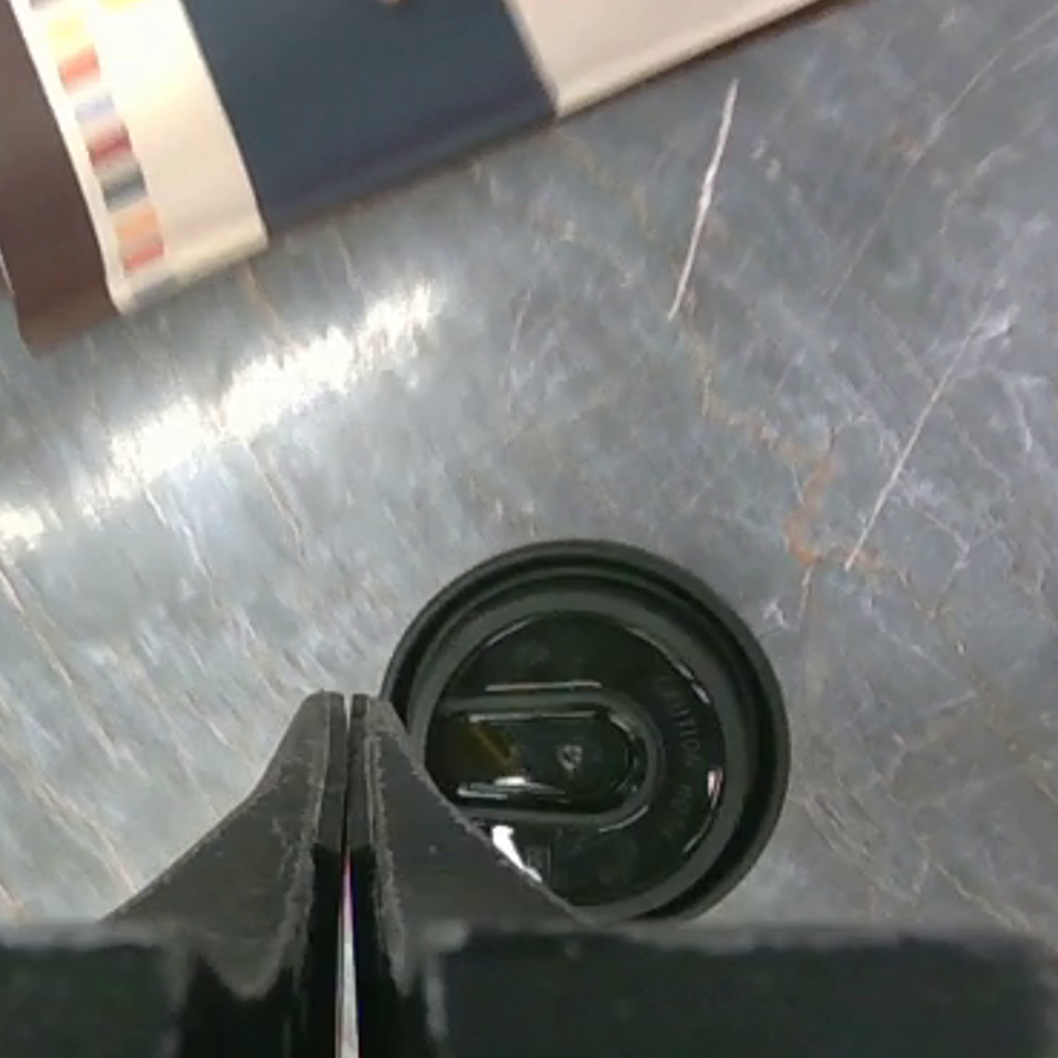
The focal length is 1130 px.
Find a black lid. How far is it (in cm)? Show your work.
Position in the image: (589, 706)
Edges: (462, 576), (750, 864)
Span in pixels = √((750 - 462)² + (864 - 576)²) = 407 px
Actual span ≈ 8.6 cm
Distance = focal length · actual span / span in pixels = 1130 · 8.6 / 407 = 23.9 cm
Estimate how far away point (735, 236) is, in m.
0.325
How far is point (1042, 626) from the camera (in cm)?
31.7
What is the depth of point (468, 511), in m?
0.342
